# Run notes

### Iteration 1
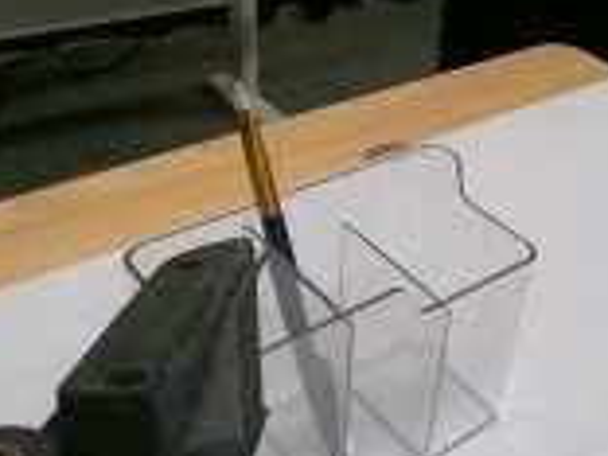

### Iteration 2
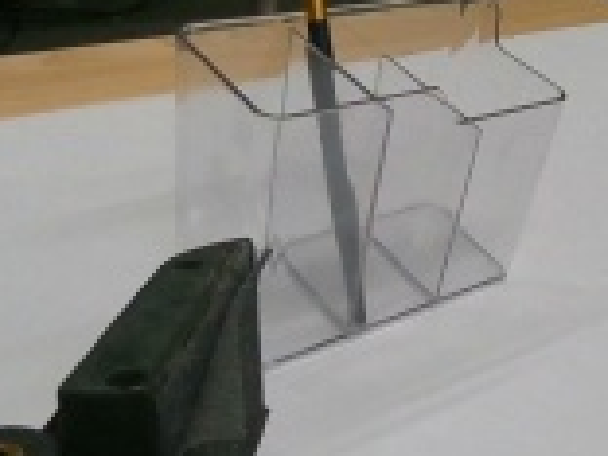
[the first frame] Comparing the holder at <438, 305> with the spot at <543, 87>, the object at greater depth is the spot at <543, 87>.
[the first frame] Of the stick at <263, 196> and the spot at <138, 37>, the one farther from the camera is the spot at <138, 37>.
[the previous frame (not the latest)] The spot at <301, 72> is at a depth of 2134 millimeters.
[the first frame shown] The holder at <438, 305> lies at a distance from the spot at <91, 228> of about 262 millimeters.
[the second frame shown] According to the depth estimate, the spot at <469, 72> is 333 millimeters from the camera.
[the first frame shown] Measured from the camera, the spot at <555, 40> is 1389 millimeters away.
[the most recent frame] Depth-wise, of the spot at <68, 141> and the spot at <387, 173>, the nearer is the spot at <387, 173>.
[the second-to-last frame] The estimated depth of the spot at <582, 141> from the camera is 526 millimeters.
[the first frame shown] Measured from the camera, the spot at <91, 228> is 475 millimeters away.
